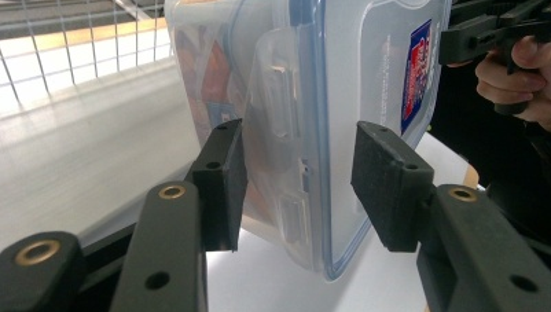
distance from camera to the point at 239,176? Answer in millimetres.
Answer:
99 mm.
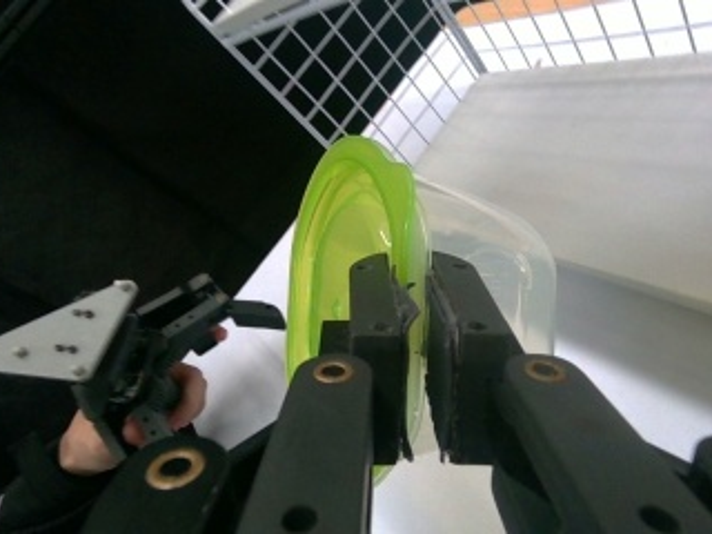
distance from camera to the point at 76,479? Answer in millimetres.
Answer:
373 mm.
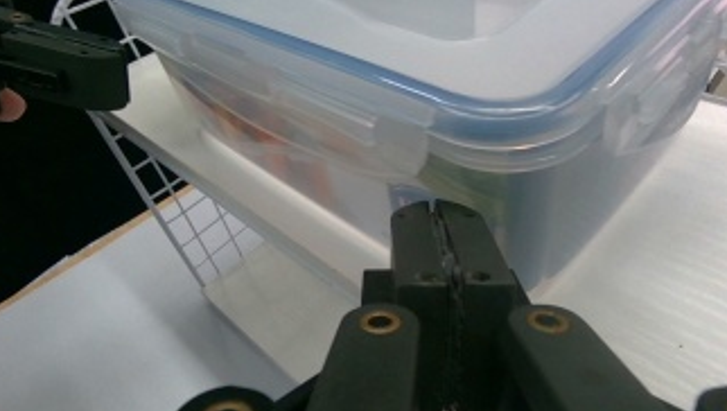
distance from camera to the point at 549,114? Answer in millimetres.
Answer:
92 mm.
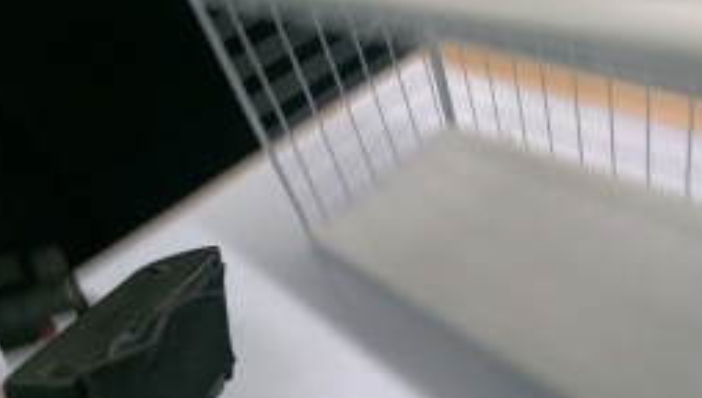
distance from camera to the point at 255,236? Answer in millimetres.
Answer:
485 mm.
